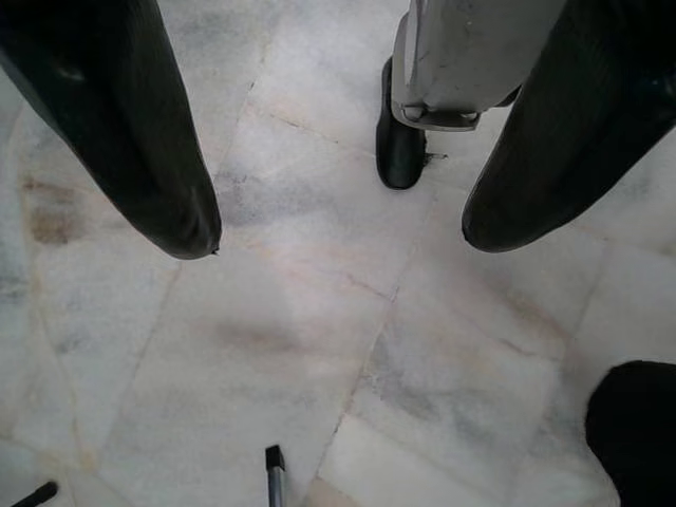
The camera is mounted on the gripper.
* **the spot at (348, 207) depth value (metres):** 0.634
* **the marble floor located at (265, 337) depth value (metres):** 0.644
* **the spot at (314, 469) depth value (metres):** 0.645
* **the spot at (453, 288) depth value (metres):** 0.629
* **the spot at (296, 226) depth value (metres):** 0.638
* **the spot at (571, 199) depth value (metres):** 0.073
